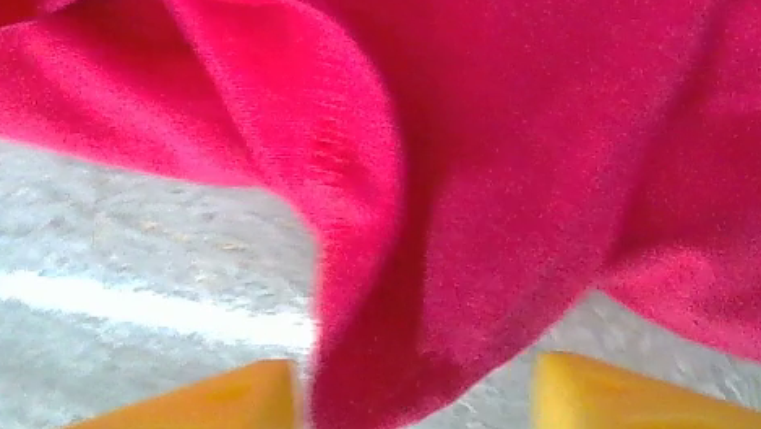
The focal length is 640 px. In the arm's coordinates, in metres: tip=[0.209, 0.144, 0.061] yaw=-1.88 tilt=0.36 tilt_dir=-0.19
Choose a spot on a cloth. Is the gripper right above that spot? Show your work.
Cloth: at (507, 12)
Spot straight below the gripper: (420, 341)
Offset right in the image ≈ 0.018 m
Offset up in the image ≈ 0.058 m
Image right, in the arm's axes = (cos(yaw), sin(yaw)) = (cos(-1.88), sin(-1.88)) = (-0.304, -0.953)
Image up, in the arm's axes = (-sin(yaw), cos(yaw)) = (0.953, -0.304)
Move = offset right * image right + offset up * image up = 0.018 * (-0.304, -0.953) + 0.058 * (0.953, -0.304) = (0.050, -0.035) m
New position = tip + move = (0.209, 0.144) + (0.050, -0.035) = (0.259, 0.109) m
Distance to move = sqrt(0.050^2 + (-0.035)^2) = 0.061 m
Lined up (within 0.02 m)? 0.061 >= 0.02, so no
